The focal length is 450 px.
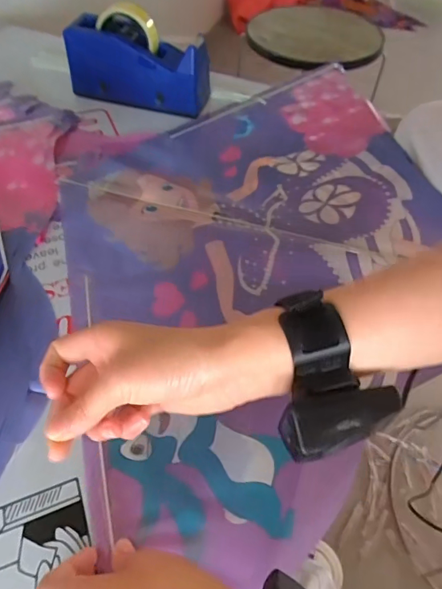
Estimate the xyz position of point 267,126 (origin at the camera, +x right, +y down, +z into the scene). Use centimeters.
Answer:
(6.9, -24.9, 65.8)

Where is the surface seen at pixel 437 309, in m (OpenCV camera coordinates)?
(0.129, 0.008, 0.271)

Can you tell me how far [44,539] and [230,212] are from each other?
37.2 cm

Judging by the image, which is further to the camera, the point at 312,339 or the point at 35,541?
the point at 35,541

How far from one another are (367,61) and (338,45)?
111mm

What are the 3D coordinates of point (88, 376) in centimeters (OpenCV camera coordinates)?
(-8.8, 5.4, 29.2)

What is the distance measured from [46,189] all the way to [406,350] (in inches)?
17.81

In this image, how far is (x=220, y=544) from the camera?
32.1cm

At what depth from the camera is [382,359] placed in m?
0.278

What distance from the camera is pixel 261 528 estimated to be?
1.089 ft

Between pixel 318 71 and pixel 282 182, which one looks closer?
pixel 282 182

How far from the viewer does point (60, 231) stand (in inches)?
19.99

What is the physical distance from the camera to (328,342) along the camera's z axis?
0.854ft

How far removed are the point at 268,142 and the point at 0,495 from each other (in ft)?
1.713

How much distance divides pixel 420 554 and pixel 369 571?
0.290 ft

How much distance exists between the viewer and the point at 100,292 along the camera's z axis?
0.454 metres

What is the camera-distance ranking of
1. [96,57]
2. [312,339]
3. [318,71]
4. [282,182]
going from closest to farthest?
[312,339], [282,182], [96,57], [318,71]

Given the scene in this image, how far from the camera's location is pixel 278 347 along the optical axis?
26.5 centimetres

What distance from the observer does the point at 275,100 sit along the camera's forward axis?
709mm

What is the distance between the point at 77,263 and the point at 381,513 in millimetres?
655

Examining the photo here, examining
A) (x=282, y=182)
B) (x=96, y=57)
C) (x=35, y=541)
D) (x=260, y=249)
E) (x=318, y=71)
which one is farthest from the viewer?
(x=318, y=71)

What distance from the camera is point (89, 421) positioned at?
26.2 cm

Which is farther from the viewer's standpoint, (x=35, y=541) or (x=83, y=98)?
(x=83, y=98)
